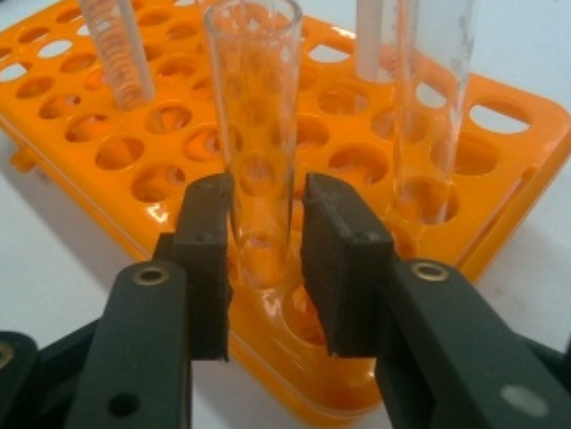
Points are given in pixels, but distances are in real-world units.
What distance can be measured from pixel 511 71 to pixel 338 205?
0.624ft

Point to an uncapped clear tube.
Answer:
(256, 127)

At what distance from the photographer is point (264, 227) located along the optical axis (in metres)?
0.094

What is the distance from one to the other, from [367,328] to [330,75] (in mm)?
106

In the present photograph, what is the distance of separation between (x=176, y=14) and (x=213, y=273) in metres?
0.167

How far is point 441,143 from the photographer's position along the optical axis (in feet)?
0.356

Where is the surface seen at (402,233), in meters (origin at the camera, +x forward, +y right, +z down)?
(0.120, 0.031, 0.005)

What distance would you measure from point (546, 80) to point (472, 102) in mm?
104

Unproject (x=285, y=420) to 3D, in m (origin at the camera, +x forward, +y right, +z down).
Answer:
(0.134, 0.000, 0.065)

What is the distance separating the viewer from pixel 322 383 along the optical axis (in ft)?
0.292

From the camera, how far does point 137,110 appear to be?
0.155 m

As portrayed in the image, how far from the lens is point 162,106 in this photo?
15.6 centimetres

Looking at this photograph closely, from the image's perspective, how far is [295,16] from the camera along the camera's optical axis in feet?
0.229

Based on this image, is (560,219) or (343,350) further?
(560,219)

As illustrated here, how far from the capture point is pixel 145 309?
0.064 meters

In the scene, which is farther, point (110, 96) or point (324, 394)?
point (110, 96)

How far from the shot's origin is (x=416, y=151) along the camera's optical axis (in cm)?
11.1

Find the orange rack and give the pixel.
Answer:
[69,186]

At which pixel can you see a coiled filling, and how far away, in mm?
(115,47), 138 mm

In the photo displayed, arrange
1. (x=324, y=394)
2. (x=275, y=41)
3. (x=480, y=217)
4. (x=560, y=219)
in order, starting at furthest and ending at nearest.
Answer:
(x=560, y=219)
(x=480, y=217)
(x=324, y=394)
(x=275, y=41)
